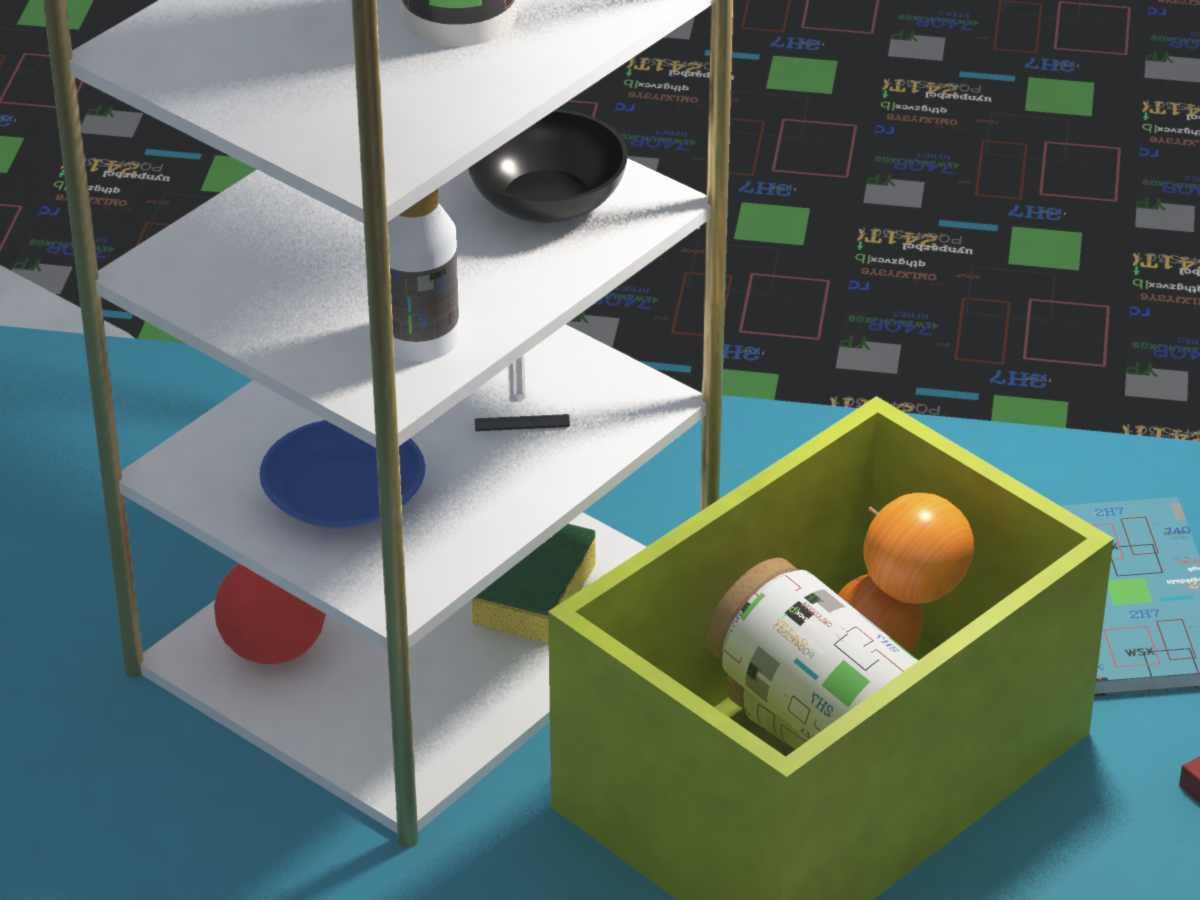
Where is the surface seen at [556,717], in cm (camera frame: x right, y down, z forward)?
(-2.7, 16.8, 215.8)

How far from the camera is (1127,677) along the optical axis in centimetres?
228.6

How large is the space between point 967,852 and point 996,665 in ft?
0.449

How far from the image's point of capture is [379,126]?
183.8cm

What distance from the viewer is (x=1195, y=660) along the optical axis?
7.541ft

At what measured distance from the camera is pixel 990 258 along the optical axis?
147.31 inches

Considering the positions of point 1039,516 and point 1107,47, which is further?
point 1107,47

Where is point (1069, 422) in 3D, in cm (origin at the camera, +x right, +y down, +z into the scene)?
(48.1, -2.8, 352.4)

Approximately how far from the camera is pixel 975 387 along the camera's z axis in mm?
3568

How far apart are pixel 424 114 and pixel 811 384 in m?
1.653

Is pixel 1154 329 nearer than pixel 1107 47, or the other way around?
pixel 1154 329

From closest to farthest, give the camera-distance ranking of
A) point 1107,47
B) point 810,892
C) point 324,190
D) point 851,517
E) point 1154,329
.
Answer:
point 324,190, point 810,892, point 851,517, point 1154,329, point 1107,47

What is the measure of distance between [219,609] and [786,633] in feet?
1.303

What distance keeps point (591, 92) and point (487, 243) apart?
6.184ft

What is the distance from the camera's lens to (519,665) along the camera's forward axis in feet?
7.555

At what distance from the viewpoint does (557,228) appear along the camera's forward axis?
2.142 m

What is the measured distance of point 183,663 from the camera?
2305 mm
